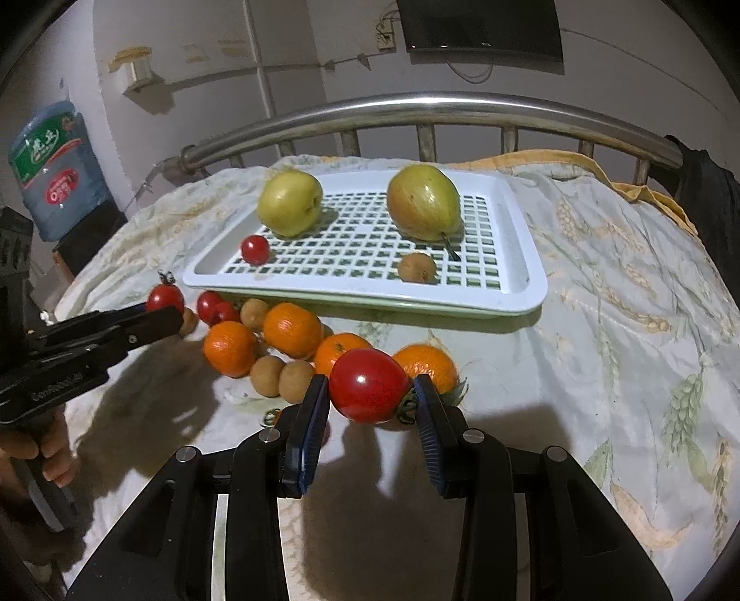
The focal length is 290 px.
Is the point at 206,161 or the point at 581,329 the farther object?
the point at 206,161

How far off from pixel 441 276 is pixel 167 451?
24.1 centimetres

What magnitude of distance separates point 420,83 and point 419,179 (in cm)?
133.2

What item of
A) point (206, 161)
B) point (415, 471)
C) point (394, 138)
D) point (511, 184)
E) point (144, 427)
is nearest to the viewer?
point (415, 471)

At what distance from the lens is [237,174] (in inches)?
17.97

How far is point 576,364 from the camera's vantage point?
0.148m

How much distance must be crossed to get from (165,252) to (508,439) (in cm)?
48.4

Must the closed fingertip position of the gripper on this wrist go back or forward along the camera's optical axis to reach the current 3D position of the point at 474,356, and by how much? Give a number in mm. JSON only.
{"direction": "forward", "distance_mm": 41}

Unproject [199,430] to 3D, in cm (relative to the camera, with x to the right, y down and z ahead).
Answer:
(-11.0, 7.9, 15.0)

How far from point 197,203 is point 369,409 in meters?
0.511

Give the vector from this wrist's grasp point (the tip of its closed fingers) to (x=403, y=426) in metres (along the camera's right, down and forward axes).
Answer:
(0.018, 0.027, 0.017)

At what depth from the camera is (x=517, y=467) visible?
63 millimetres

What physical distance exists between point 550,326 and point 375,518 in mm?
169

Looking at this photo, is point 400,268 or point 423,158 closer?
point 400,268

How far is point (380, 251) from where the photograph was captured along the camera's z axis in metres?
0.255

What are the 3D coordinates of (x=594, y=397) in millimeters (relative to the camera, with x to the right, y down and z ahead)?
(139, 54, 128)

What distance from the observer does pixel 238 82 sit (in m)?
0.703

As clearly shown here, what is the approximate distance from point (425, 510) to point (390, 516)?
0.017 metres

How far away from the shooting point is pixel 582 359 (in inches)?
5.86

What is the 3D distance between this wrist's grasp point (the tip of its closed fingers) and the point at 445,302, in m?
0.068

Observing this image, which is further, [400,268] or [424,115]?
[424,115]

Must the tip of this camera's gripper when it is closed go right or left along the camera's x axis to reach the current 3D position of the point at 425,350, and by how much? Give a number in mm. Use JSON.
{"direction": "right", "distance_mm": 28}

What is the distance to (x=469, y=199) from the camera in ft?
1.044

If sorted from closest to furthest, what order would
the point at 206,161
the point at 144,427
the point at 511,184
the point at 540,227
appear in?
1. the point at 144,427
2. the point at 540,227
3. the point at 511,184
4. the point at 206,161

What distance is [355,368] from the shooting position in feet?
0.351

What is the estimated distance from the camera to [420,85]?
1074mm

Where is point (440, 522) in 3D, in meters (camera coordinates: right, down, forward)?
(0.034, 0.101, 0.103)
